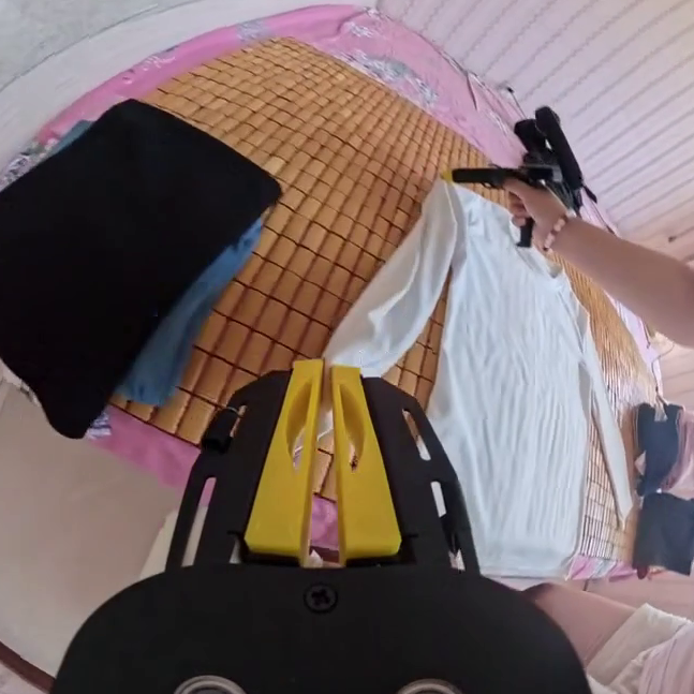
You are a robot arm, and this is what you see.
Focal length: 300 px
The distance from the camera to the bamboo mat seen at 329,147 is 44.4 cm.
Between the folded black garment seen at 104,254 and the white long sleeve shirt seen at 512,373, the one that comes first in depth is the folded black garment.
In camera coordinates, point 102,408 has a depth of 19.0 cm.
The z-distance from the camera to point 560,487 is 45.9 cm.
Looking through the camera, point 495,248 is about 54.7 cm away.
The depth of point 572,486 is 47.8 cm.
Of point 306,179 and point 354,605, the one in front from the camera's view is point 354,605.
